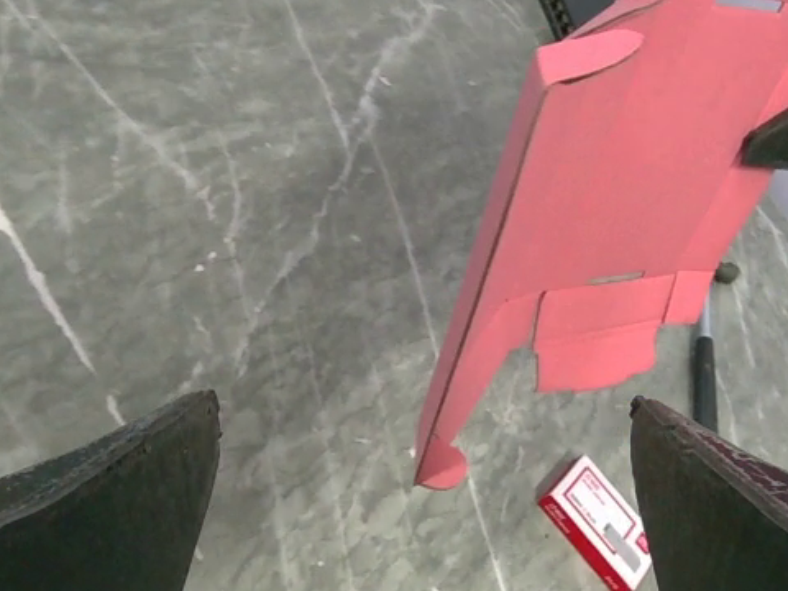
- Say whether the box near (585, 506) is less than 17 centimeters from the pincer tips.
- no
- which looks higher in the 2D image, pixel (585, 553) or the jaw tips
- the jaw tips
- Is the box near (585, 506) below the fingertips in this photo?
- yes
